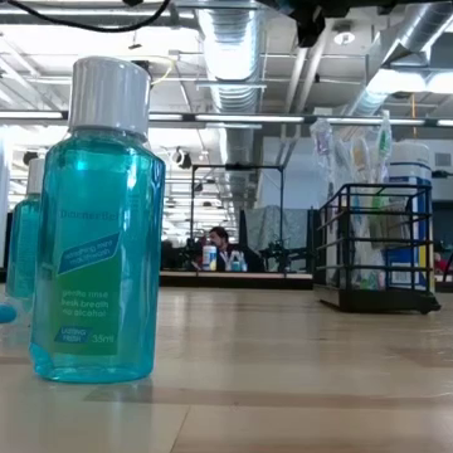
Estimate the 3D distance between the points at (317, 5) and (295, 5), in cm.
4.2
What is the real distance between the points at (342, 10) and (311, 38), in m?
0.053
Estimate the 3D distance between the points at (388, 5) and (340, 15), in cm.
4.1
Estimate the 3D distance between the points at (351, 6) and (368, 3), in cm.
1.4
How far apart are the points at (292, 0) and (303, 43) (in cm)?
7.0
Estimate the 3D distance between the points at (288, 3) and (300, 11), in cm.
1.2
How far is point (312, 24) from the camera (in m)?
0.425
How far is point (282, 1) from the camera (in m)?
0.352
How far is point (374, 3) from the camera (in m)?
0.351
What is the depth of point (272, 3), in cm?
35.3
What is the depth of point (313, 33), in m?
0.404
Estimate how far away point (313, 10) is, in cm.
40.0
